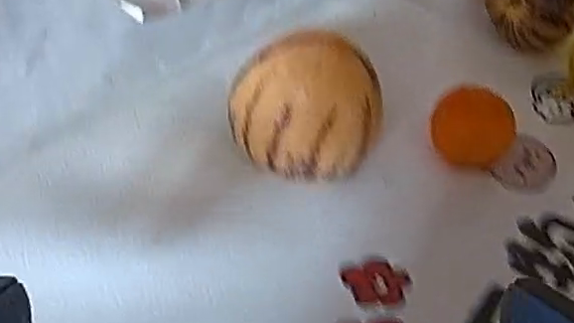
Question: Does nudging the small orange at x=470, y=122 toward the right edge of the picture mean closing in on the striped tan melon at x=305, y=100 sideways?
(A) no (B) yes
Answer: (A) no

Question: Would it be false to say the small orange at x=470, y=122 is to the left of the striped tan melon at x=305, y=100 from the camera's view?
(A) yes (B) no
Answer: (A) yes

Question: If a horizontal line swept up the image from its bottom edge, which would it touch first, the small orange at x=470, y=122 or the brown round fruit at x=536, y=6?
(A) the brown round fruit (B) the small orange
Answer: (B) the small orange

